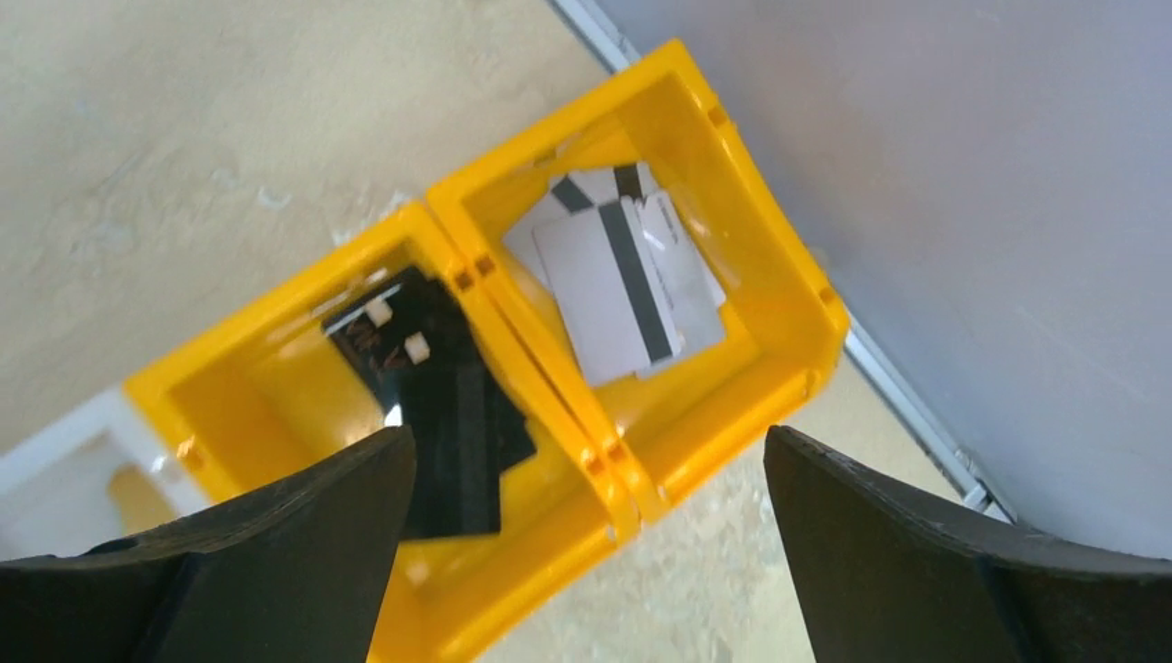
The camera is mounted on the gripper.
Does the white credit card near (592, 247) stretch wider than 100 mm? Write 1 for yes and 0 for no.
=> 0
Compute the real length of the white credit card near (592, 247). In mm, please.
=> 88 mm
